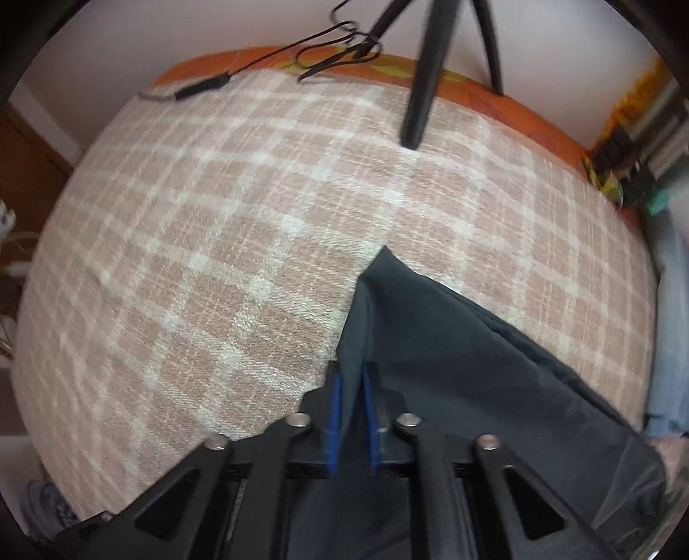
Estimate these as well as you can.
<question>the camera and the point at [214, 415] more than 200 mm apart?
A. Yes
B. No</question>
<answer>B</answer>
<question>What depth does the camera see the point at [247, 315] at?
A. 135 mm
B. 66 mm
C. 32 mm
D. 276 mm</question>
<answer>A</answer>
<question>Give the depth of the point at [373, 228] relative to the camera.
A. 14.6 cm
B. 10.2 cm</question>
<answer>A</answer>
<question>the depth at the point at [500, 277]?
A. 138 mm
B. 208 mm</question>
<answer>A</answer>
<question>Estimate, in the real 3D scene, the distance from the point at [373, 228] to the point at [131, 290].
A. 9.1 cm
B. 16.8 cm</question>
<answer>B</answer>
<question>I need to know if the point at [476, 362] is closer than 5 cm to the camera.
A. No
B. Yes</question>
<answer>A</answer>
